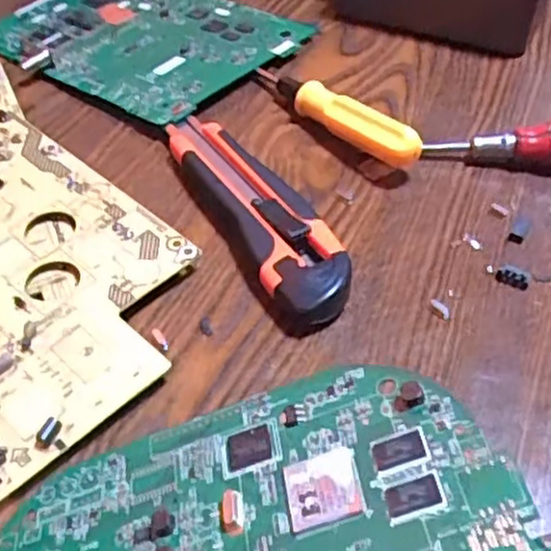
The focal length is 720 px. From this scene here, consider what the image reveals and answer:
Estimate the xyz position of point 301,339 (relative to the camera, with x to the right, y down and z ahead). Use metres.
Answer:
(0.011, 0.027, 0.303)

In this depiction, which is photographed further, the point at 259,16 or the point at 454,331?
the point at 259,16

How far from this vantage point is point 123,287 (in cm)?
30.9

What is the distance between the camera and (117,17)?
0.483 m

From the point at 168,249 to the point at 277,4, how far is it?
0.275 m

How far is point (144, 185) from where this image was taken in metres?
0.375

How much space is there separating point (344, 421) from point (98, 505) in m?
0.079

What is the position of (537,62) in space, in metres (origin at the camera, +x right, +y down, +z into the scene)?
(0.161, -0.132, 0.450)

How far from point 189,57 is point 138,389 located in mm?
244

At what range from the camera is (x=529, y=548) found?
0.165m

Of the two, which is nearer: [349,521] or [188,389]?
[349,521]

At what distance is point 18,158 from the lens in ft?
1.207

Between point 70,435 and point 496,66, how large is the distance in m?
0.334

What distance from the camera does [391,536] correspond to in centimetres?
17.9

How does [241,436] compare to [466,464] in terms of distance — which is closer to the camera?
[466,464]

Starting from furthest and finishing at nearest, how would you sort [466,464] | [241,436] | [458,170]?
1. [458,170]
2. [241,436]
3. [466,464]

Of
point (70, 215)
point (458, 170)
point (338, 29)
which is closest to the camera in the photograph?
point (70, 215)

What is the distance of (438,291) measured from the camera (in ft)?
1.056

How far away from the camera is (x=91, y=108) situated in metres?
0.418

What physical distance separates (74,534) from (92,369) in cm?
7.8

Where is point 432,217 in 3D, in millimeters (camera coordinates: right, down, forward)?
(76, -28, 355)

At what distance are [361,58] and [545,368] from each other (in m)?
0.242

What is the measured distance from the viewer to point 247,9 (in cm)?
48.8
